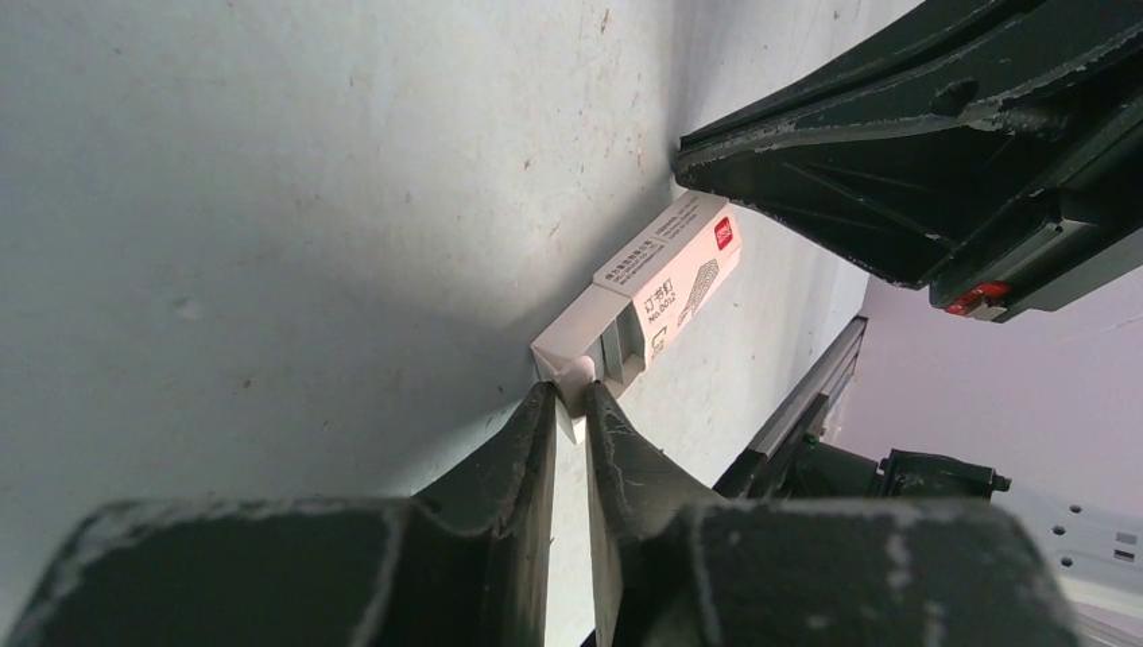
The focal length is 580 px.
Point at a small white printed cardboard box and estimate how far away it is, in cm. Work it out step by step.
Location: (657, 282)
Opposite edges: (596, 272), (672, 341)
Size in pixels = sqrt((672 - 596)^2 + (341 - 272)^2) = 103 px
True size ≈ 3.0 cm
Distance = focal length * true size / size in pixels = 580 * 3.0 / 103 = 16.9 cm
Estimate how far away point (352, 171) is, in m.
0.094
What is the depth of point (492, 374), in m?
0.138
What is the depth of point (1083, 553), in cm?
34.1
